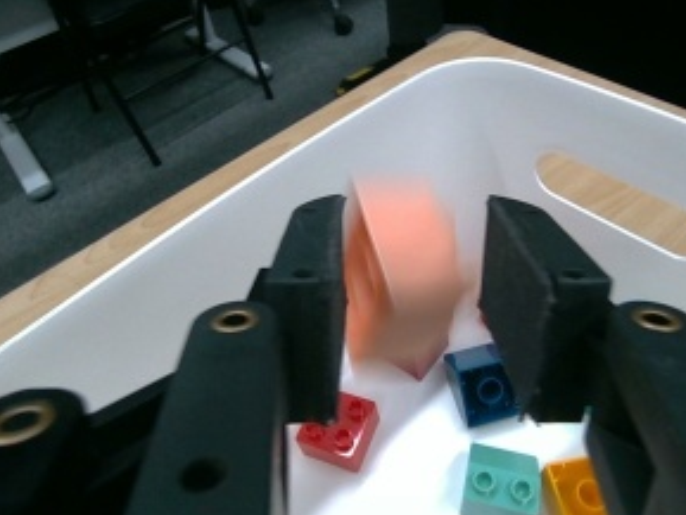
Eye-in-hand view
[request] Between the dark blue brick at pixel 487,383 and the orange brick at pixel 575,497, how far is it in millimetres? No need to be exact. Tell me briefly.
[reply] Best guess: 64 mm.
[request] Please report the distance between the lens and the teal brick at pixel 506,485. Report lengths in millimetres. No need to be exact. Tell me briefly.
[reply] Looks like 216 mm.
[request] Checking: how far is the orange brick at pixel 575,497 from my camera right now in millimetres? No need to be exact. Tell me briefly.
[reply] About 212 mm from the camera.
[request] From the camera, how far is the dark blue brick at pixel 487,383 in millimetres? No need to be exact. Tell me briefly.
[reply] 255 mm.
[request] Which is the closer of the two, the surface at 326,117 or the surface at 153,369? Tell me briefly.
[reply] The surface at 153,369.
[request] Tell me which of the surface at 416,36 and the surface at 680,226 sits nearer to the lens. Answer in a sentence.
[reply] Pretty sure it's the surface at 680,226.
